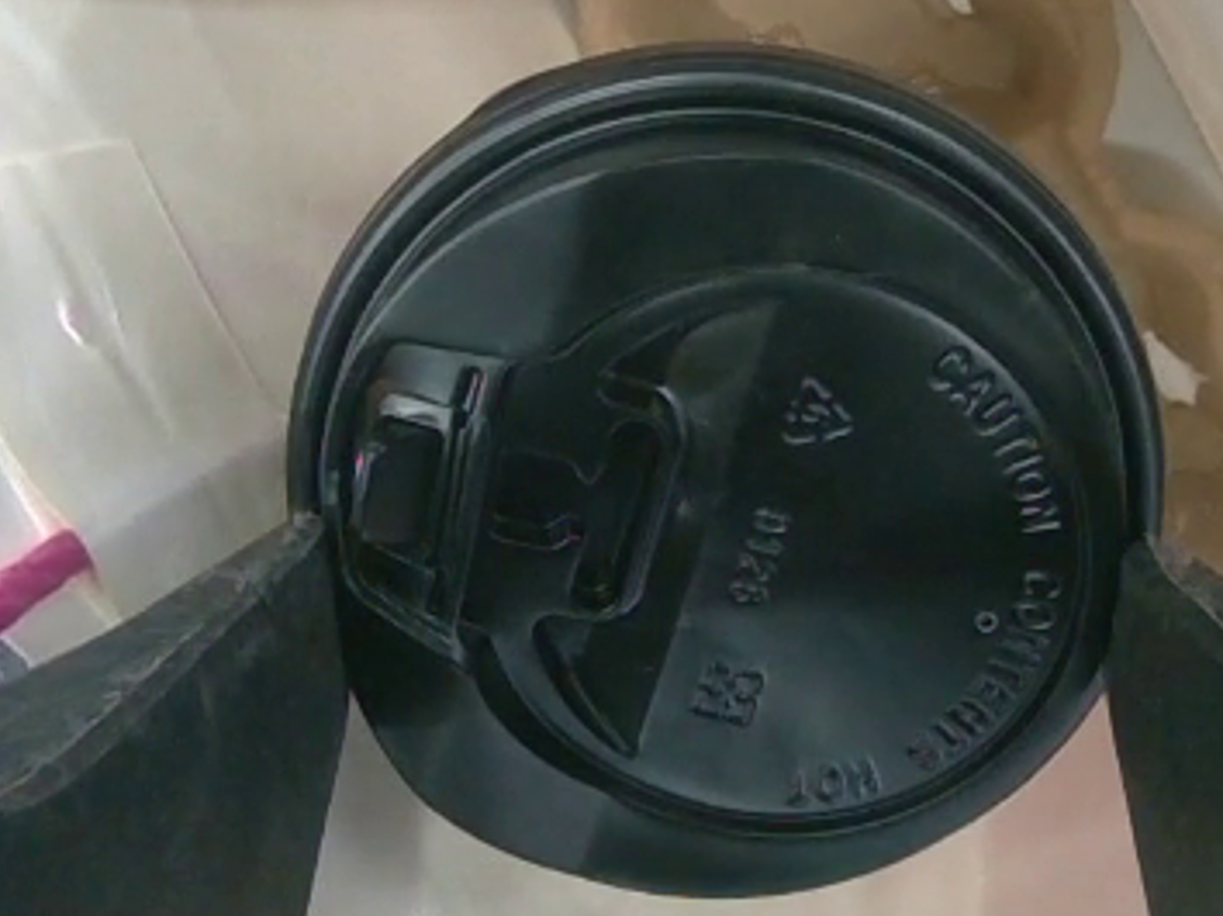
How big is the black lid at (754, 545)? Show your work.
True size ~ 8.4 cm
Edge pixels: (613, 55), (849, 875)
Size in the image = sqrt((849 - 613)**2 + (875 - 55)**2) = 853 px
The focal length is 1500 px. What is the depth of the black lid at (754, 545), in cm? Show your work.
Depth = focal length * true size / size in the image = 1500 * 8.4 / 853 = 14.8 cm
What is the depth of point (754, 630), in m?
0.145
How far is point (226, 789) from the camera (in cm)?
11.0
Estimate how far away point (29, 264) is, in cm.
13.8
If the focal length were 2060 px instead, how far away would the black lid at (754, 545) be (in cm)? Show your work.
Depth = focal length * true size / size in the image = 2060 * 8.4 / 853 = 20.3 cm
